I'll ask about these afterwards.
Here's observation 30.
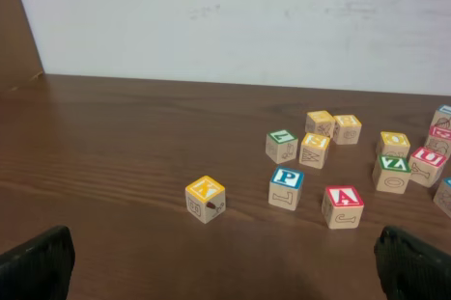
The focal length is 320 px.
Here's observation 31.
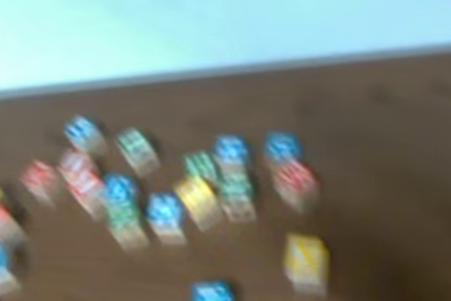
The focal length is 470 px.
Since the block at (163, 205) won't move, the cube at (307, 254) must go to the left in the image to meet it.
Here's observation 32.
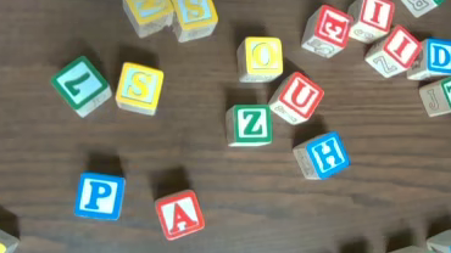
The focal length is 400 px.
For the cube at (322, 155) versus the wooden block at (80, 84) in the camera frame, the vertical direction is down.
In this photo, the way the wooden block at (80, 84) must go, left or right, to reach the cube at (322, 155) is right.
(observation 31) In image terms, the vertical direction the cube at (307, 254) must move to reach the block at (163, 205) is up.
